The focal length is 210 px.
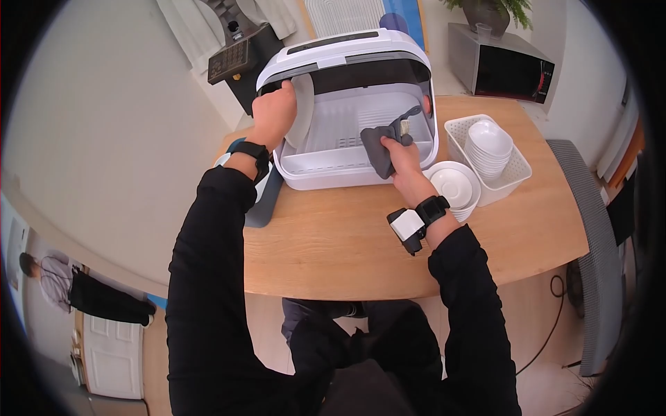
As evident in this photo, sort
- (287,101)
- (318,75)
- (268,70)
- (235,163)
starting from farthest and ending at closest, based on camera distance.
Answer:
1. (318,75)
2. (268,70)
3. (287,101)
4. (235,163)

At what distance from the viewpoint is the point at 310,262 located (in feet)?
1.422

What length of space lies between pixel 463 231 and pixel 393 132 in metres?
0.222

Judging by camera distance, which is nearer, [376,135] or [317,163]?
[376,135]

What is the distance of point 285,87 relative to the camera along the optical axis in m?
0.337

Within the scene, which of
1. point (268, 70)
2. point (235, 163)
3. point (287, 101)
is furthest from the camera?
point (268, 70)

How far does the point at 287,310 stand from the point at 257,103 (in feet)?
2.144

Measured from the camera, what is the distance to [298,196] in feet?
1.749

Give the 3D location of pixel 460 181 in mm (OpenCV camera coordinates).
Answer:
(257, -40, 344)

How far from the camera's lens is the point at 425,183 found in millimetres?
301

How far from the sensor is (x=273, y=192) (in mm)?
526

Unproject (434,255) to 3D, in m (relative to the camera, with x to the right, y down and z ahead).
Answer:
(0.154, 0.075, 0.267)

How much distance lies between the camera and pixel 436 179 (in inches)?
14.33

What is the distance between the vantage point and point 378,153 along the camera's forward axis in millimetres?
368

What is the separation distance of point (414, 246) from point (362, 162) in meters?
0.253

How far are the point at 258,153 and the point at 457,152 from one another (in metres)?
0.400

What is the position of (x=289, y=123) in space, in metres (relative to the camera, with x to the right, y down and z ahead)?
(-0.062, -0.137, 0.349)

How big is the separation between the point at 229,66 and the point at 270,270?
2.472 feet

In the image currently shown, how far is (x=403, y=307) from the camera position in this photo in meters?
0.570

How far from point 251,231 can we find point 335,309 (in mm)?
520

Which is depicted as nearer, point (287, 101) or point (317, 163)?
point (287, 101)

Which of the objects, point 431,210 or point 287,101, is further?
point 287,101

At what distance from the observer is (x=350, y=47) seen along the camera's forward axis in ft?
1.010
